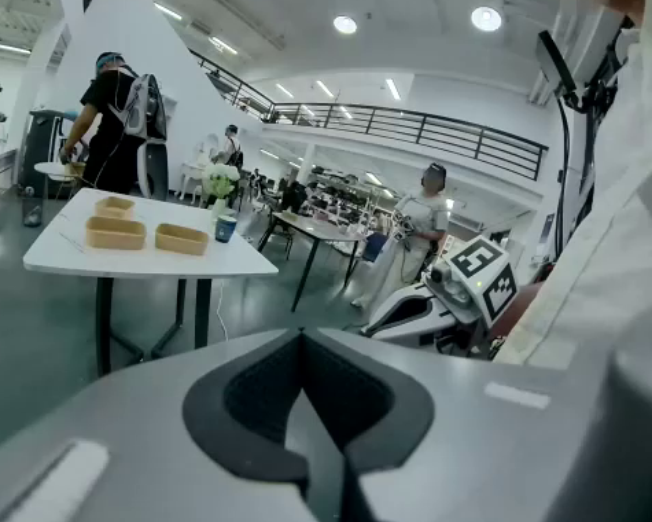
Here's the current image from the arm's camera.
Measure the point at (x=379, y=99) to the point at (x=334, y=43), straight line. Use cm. That's roughly 178 centimetres.
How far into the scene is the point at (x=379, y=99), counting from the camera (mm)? Maybe 4119 millimetres.
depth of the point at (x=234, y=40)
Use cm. It's roughly 337 centimetres from the lens.
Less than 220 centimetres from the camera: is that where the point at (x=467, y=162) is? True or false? false
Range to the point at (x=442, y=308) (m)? Maybe 0.23 metres.
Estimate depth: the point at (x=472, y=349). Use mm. Looks like 234 millimetres.
